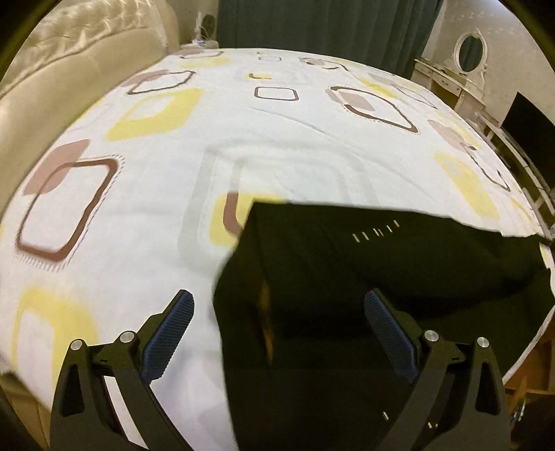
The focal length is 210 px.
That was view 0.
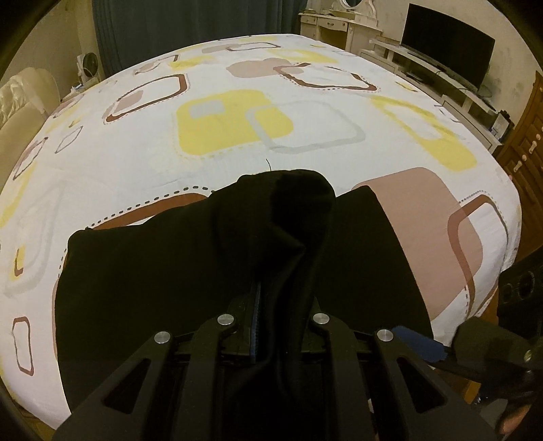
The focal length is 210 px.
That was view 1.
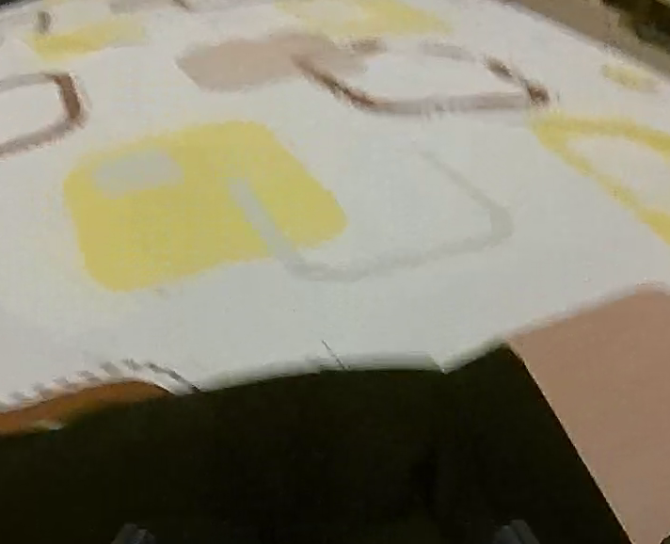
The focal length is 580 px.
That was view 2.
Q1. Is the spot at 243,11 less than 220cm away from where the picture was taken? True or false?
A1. true

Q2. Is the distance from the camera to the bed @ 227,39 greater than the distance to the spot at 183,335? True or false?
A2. true

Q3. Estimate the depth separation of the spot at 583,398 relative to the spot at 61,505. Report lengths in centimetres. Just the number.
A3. 8.9

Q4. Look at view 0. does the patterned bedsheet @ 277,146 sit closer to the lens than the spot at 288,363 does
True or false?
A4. false

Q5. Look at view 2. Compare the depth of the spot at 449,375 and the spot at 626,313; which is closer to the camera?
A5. spot at 449,375

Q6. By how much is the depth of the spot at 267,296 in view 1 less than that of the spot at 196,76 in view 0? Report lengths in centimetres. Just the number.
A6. 43.9

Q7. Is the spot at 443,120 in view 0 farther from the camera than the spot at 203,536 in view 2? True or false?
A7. true

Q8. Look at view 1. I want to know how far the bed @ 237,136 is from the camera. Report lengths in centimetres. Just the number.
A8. 27.6

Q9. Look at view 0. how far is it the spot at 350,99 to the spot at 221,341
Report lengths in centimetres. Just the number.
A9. 64.5

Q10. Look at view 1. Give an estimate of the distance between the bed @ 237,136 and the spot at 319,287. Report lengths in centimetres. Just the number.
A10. 23.6

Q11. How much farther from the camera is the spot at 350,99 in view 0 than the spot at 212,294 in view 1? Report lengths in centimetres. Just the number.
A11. 37.5

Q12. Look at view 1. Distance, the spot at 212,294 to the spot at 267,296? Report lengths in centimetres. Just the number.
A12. 4.9

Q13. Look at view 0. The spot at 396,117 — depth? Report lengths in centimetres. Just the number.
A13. 48.5

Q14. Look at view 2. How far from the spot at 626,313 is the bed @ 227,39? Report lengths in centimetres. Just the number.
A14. 62.8

